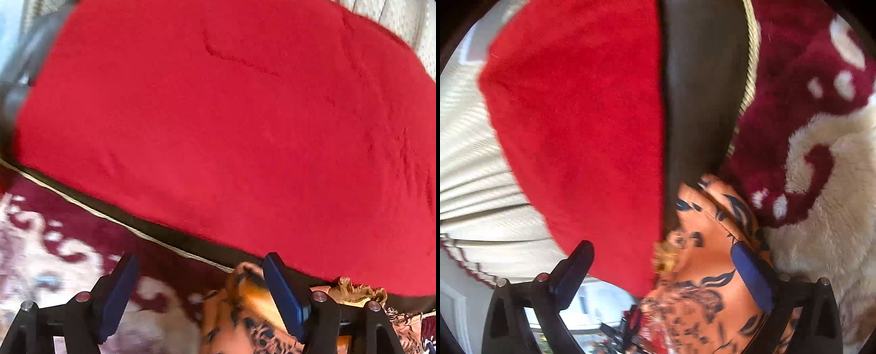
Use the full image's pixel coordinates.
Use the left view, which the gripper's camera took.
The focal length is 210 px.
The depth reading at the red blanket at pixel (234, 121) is 9.9 inches.
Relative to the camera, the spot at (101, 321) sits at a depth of 2.1 inches.
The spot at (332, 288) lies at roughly 8.8 inches from the camera.
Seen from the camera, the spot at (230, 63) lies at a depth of 9.9 inches.
